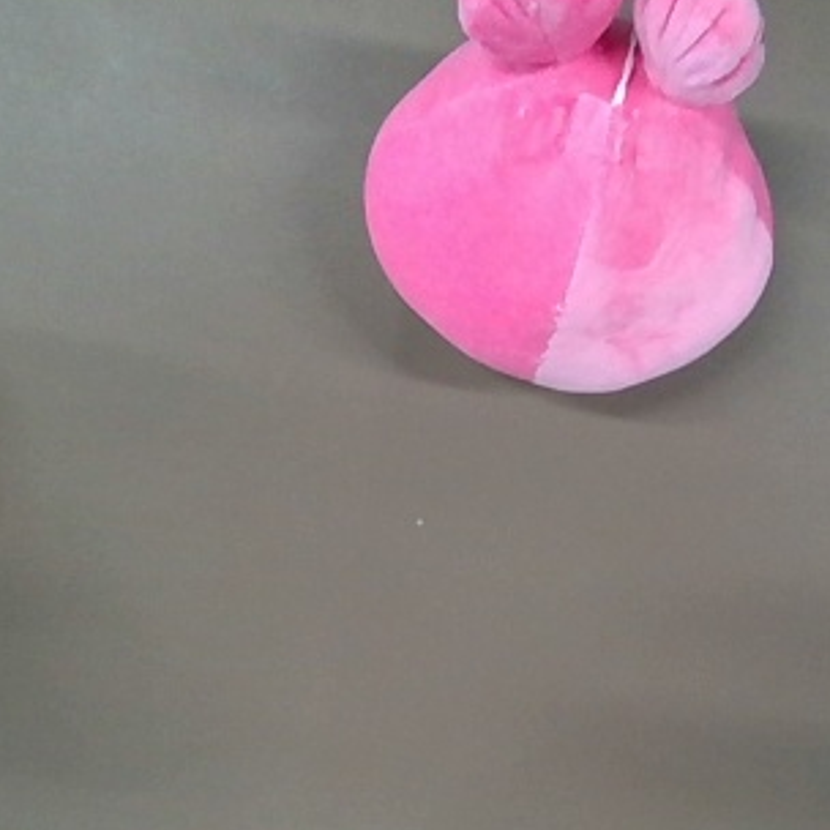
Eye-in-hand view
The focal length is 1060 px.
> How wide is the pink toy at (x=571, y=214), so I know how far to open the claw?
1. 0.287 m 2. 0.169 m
2.
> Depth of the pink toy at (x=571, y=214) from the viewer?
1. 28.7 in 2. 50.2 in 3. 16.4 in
3.
